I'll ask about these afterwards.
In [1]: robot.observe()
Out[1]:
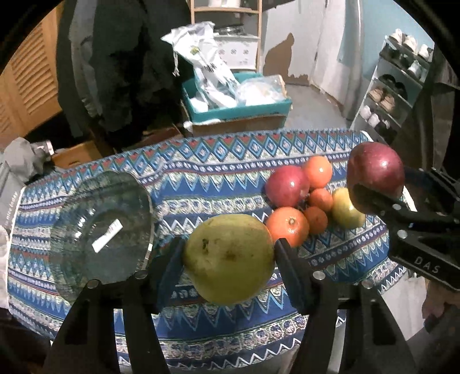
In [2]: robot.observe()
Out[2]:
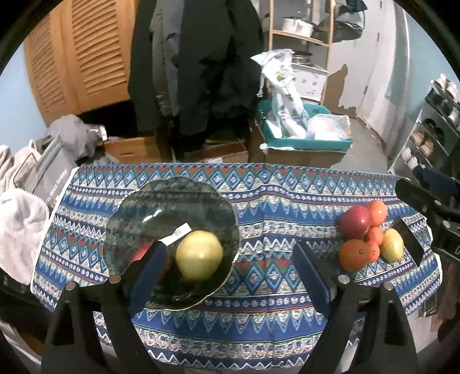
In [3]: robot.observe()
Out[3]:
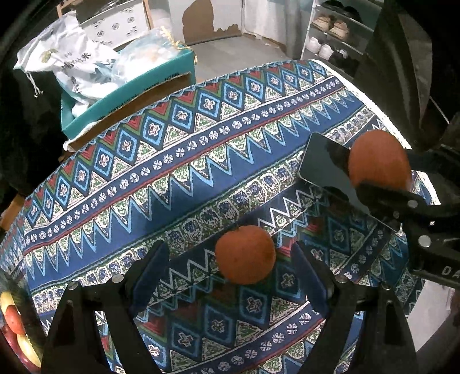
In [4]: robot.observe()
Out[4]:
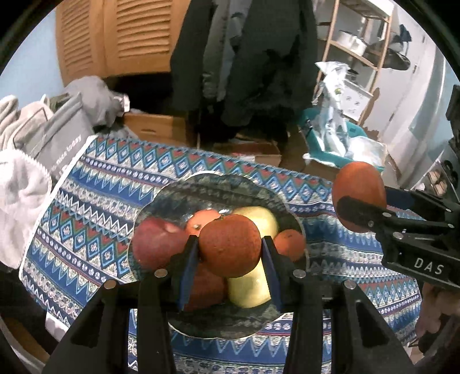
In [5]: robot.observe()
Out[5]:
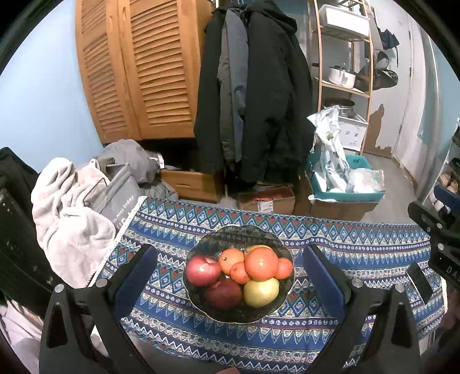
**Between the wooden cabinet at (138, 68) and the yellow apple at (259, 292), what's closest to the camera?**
The yellow apple.

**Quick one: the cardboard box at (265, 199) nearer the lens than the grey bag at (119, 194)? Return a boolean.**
False

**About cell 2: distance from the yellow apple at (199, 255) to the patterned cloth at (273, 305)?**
About 13.0 centimeters.

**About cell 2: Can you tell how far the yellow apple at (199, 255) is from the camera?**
About 23.3 centimeters.

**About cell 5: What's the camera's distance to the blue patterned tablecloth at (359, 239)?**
About 39.7 centimeters.

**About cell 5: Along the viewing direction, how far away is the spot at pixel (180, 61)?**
About 53.5 centimeters.

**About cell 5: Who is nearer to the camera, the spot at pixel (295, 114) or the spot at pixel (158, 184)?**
The spot at pixel (295, 114).

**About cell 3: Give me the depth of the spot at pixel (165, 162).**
About 17.6 centimeters.

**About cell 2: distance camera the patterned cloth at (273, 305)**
About 21.0 centimeters.

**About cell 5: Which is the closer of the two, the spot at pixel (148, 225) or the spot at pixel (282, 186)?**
The spot at pixel (148, 225).

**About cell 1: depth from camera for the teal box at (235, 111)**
About 49.5 centimeters.

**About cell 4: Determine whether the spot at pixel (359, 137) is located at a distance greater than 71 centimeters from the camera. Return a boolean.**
False

